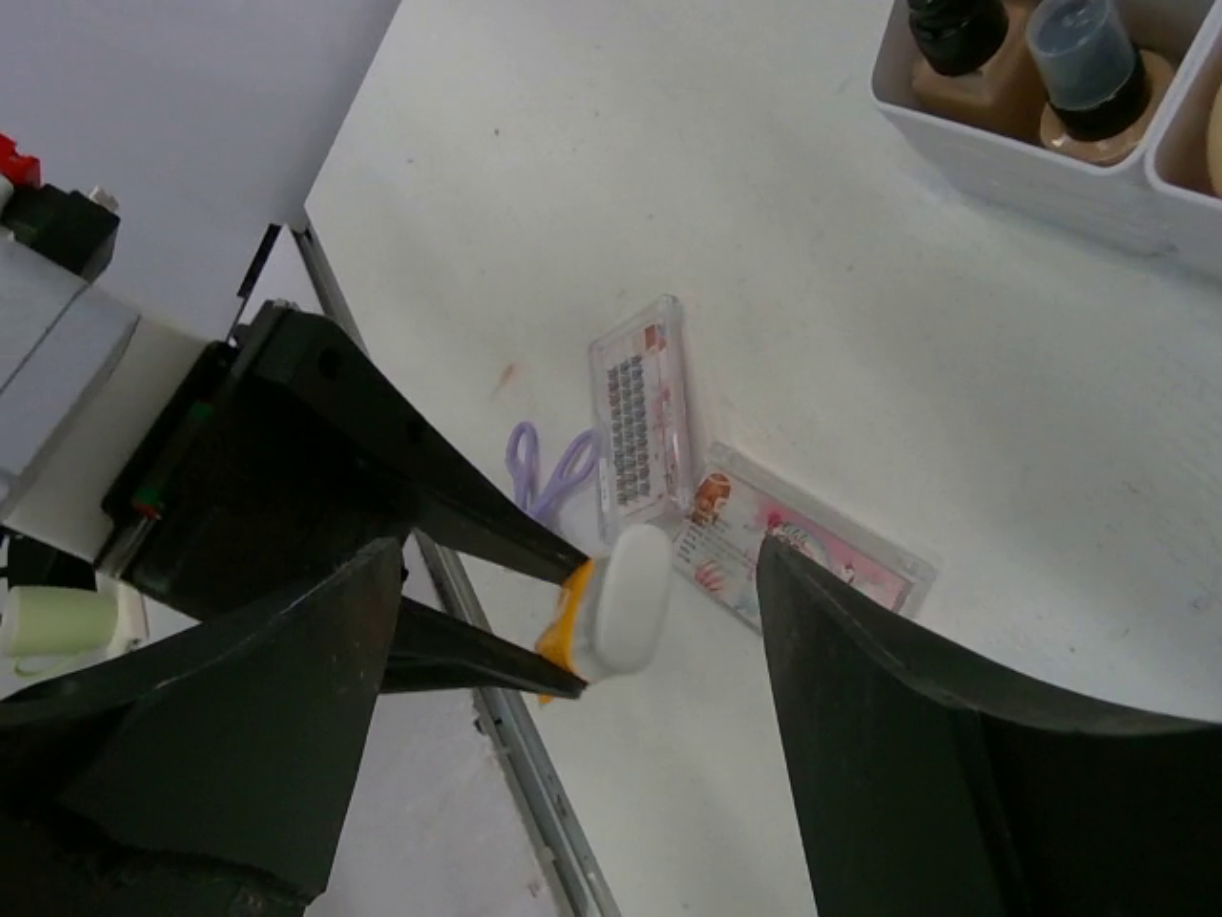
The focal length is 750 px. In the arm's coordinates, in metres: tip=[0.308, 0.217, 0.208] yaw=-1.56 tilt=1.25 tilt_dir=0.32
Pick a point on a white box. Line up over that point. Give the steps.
White box: at (1110, 205)
Where the gripper would land: (928, 601)
Gap right in the picture ≈ 0.082 m
Gap up in the picture ≈ 0.109 m
Picture right, in the arm's axes = (cos(yaw), sin(yaw)) = (cos(-1.56), sin(-1.56)) = (0.011, -1.000)
Picture up, in the arm's axes = (-sin(yaw), cos(yaw)) = (1.000, 0.011)
Move = gap right × picture right + gap up × picture up = 0.082 × (0.011, -1.000) + 0.109 × (1.000, 0.011) = (0.110, -0.081) m
Goal = tip + move = (0.308, 0.217) + (0.110, -0.081) = (0.418, 0.136) m
Distance to move = √(0.110² + (-0.081)²) = 0.137 m
Lined up to begin with (within 0.02 m)? 0.137 ≥ 0.02, so no
